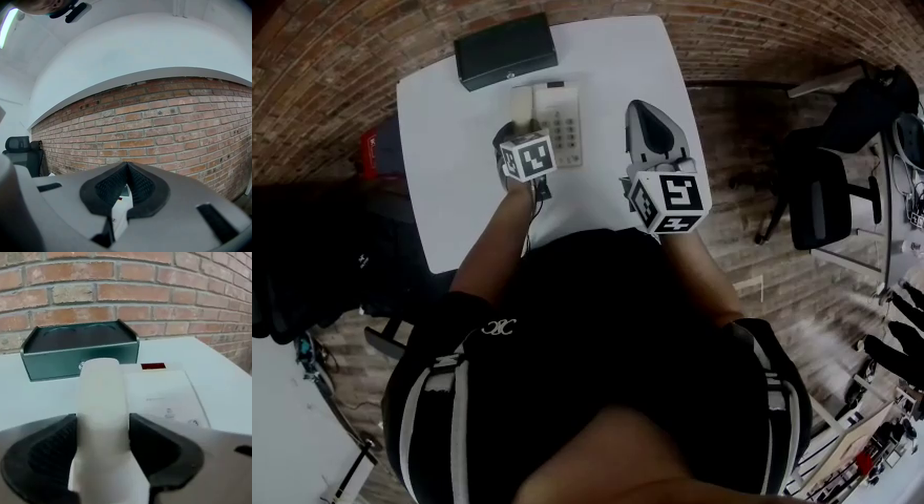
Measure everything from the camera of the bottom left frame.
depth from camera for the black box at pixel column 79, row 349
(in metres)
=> It's 0.231 metres away.
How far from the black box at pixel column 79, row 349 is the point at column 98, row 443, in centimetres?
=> About 17.8 centimetres, straight-line.
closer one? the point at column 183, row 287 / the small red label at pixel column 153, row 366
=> The small red label at pixel column 153, row 366 is closer to the camera.
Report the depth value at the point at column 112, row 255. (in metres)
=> 0.234 metres.
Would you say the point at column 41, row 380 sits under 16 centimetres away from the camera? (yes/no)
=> No
